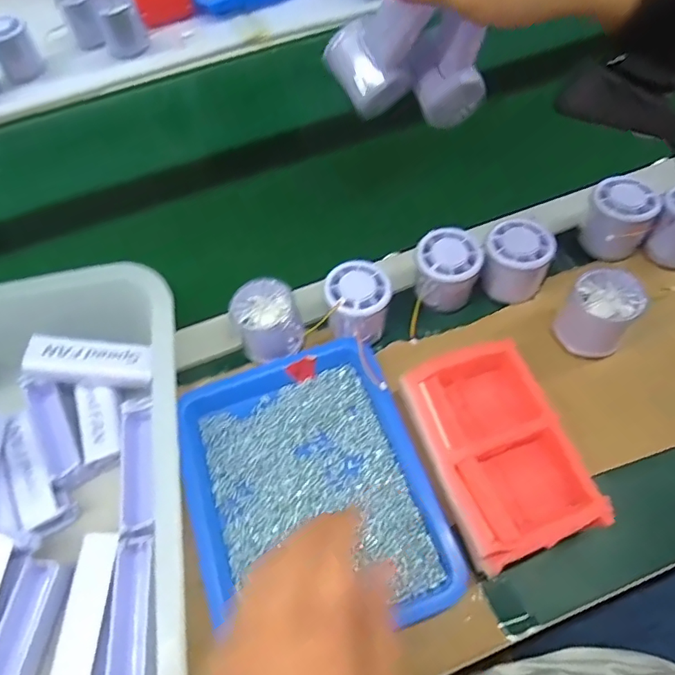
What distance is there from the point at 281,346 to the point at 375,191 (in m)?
0.208

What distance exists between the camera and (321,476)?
0.415 meters

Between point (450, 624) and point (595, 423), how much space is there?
275 millimetres

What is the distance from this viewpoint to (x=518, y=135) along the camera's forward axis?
0.403m

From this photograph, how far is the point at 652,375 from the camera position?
0.420 m

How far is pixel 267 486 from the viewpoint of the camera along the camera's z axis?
1.356 feet

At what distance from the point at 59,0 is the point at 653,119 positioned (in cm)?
71.9

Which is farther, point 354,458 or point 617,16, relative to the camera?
point 354,458

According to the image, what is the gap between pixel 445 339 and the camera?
44.4 cm

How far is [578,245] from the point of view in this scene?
509mm

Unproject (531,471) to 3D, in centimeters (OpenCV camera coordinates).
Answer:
(14.3, 9.9, 38.4)

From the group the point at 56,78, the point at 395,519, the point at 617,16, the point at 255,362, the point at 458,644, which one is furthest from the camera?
the point at 56,78

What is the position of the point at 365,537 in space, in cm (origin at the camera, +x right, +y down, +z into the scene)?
(2.1, 15.0, 39.0)

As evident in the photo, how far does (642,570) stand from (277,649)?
318 millimetres

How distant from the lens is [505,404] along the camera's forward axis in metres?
0.404

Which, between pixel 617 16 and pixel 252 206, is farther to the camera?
pixel 252 206

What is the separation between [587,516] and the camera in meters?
0.352

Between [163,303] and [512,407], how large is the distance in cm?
28.4

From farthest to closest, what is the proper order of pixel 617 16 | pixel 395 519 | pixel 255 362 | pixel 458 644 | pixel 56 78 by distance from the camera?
pixel 56 78 → pixel 458 644 → pixel 255 362 → pixel 395 519 → pixel 617 16

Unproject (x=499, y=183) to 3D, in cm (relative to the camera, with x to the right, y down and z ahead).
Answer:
(13.8, -13.1, 44.2)

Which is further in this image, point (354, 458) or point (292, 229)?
point (292, 229)

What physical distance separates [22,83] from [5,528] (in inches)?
23.66

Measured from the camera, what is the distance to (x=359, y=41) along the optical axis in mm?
407
